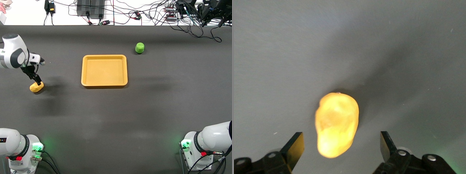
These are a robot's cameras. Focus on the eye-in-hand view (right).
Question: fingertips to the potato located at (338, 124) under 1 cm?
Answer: No

